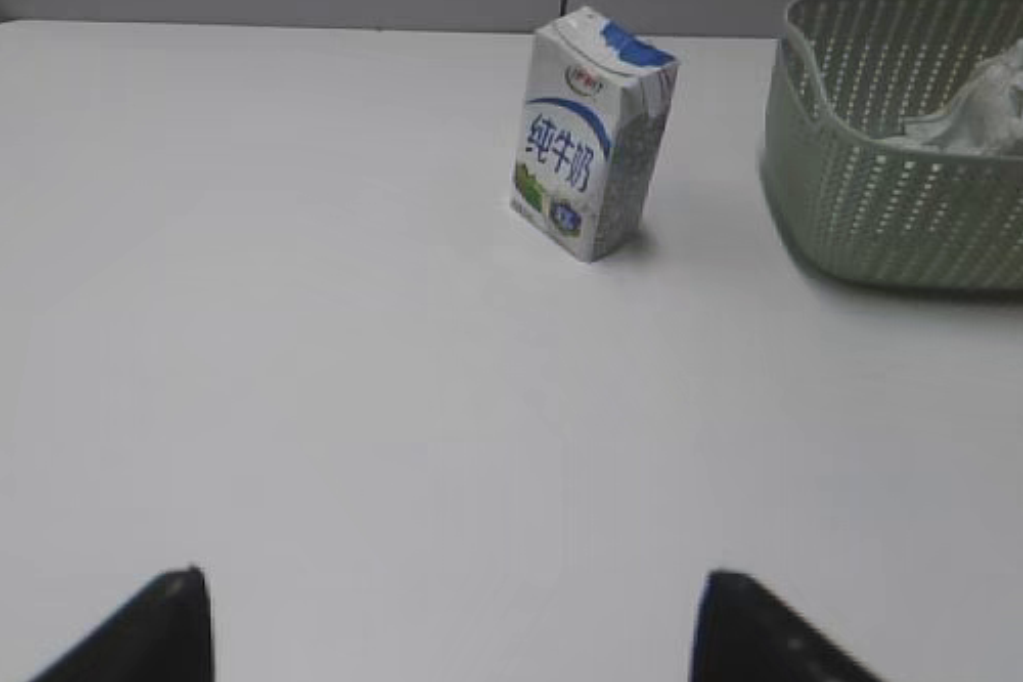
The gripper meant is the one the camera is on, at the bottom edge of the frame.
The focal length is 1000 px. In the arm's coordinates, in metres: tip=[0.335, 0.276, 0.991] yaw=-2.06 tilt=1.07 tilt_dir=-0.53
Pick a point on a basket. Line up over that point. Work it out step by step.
Basket: at (874, 214)
Going straight down, the gripper lands: below the image
Gap right in the image ≈ 0.217 m
Gap up in the image ≈ 0.315 m
Image right, in the arm's axes = (cos(yaw), sin(yaw)) = (cos(-2.06), sin(-2.06)) = (-0.470, -0.883)
Image up, in the arm's axes = (-sin(yaw), cos(yaw)) = (0.883, -0.470)
Move = gap right × image right + gap up × image up = 0.217 × (-0.470, -0.883) + 0.315 × (0.883, -0.470) = (0.176, -0.340) m
Goal = tip + move = (0.335, 0.276) + (0.176, -0.340) = (0.511, -0.064) m
Length of the move = √(0.176² + (-0.340)²) = 0.383 m
Lined up before moving (within 0.02 m)? 0.383 ≥ 0.02, so no
